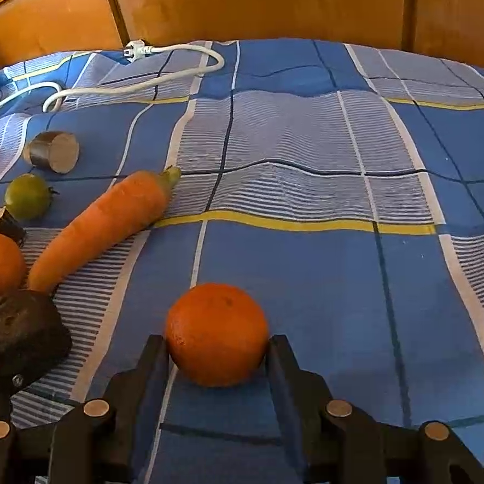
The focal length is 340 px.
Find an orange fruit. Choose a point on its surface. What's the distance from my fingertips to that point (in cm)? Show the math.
Where the fingertips would meet: pixel (219, 347), depth: about 12.9 cm
Orange fruit: pixel (216, 327), depth: about 10.9 cm
Forward = object depth - fingertip depth = 10.9 - 12.9 = -2.0 cm
Right of the fingertips: about -0.1 cm
Down from the fingertips: about -1.2 cm
Total distance = sqrt(forward^2 + right^2 + down^2) = sqrt((-2.0)^2 + (-0.1)^2 + (-1.2)^2) = 2.3 cm
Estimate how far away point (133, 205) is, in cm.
17.0
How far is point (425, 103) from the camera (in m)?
0.238
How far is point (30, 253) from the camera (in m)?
0.191
